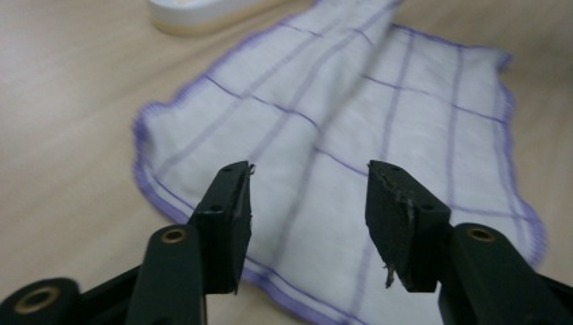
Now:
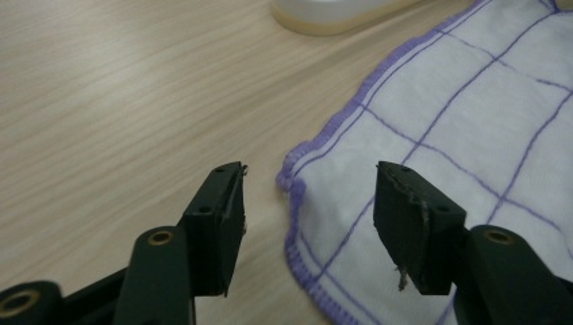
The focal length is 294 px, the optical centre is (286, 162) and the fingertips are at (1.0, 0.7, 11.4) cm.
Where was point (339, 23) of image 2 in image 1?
[204, 25]
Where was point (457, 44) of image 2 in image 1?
[290, 30]
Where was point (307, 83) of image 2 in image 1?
[175, 71]
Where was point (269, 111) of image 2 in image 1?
[142, 94]
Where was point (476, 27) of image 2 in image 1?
[308, 18]
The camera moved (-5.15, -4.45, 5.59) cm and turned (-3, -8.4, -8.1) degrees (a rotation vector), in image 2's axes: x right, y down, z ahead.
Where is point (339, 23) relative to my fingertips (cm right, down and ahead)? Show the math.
Same point in image 1: (204, 25)
Lens distortion: small
Corrected for the turn = (204, 25) rotated by (3, 8.4, 8.1) degrees = (268, 2)
Shift in x = 268 - 339 = -71 px
Pixels from centre = 268 - 286 = -18 px
Depth = (focal length * move right - pixels from centre * move ahead) / shift = (294 * (-5.15) - (-18) * 5.59) / (-71) = (-1514.1 - (-100.62)) / (-71) = -1413.48 / (-71) = 19.9 cm
Right of the camera = (x - centre x) * depth / focal length = (339 - 286) * 19.9 / 294 = 3.6 cm
Down from the camera = (y - centre y) * depth / focal length = (23 - 162) * 19.9 / 294 = -9.4 cm
Offset = (right, down, depth) - fingertips = (3.6, -9.4, 19.9) - (1.0, 0.7, 11.4) = (2.6, -10.1, 8.5) cm
Is that point where the fingertips would close? no
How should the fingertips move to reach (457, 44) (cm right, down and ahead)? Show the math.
Same point in image 1: (290, 30)
Lens distortion: small
Corrected for the turn = (290, 30) rotated by (3, 8.4, 8.1) degrees = (355, 14)
Shift in x = 355 - 457 = -102 px
Pixels from centre = 355 - 286 = 69 px
Depth = (focal length * move right - pixels from centre * move ahead) / shift = (294 * (-5.15) - 69 * 5.59) / (-102) = (-1514.1 - 385.71) / (-102) = -1899.81 / (-102) = 18.6 cm
Right of the camera: about 10.9 cm
Down from the camera: about -7.6 cm
Offset = (right, down, depth) - fingertips = (10.9, -7.6, 18.6) - (1.0, 0.7, 11.4) = (9.9, -8.3, 7.2) cm
Is that point where the fingertips would close? no
